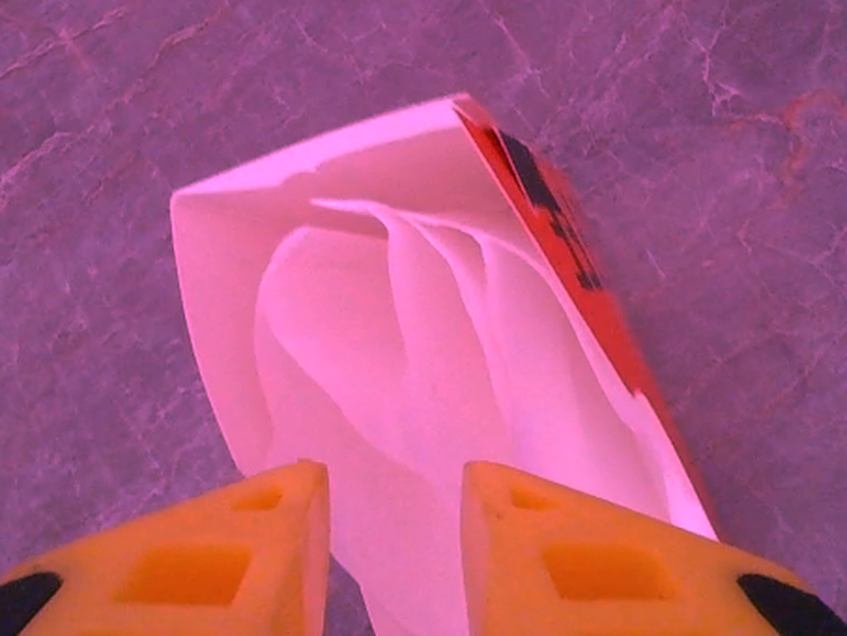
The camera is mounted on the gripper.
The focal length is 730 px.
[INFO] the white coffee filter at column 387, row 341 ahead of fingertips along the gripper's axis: 3.9cm
